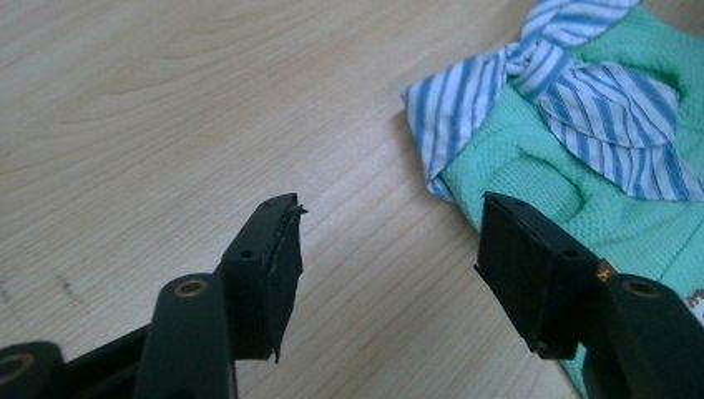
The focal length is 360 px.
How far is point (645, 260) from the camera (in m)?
0.168
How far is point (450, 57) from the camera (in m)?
0.186
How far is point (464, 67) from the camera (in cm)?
16.1
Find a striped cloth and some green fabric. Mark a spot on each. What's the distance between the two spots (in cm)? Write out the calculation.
Striped cloth: at (606, 108), depth ≈ 16.1 cm
Green fabric: at (513, 162), depth ≈ 17.0 cm
Difference in the image plane ≈ 4.5 cm
Depth difference = 17.0 - 16.1 = 0.9 cm
Distance = √(difference in the image plane² + depth difference²) = √(4.5² + 0.9²) = 4.6 cm
